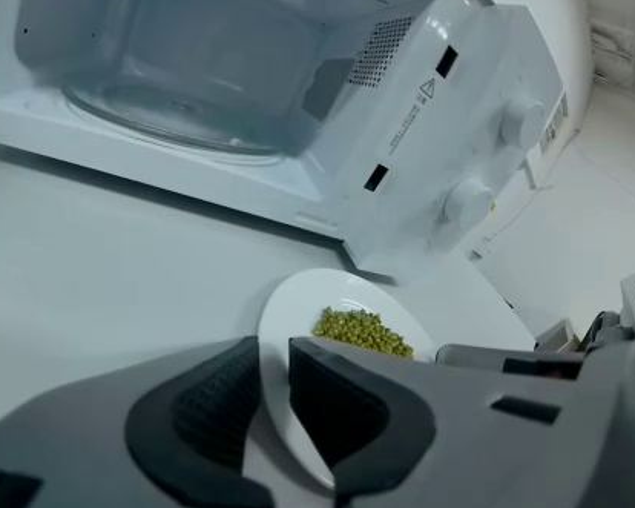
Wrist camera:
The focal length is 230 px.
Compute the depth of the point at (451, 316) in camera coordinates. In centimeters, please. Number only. 27
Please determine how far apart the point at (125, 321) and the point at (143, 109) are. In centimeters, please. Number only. 19
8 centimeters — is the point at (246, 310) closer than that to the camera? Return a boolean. False
